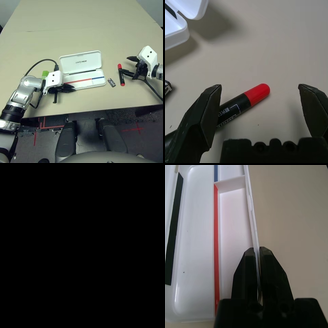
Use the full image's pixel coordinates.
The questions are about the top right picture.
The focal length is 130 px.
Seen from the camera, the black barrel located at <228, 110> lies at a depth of 13.4 centimeters.
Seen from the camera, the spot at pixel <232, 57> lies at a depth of 18.2 centimeters.
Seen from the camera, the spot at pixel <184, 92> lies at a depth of 14.9 centimeters.
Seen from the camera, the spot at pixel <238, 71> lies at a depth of 17.5 centimeters.
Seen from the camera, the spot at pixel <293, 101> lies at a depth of 16.9 centimeters.
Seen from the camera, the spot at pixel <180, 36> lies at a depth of 15.8 centimeters.
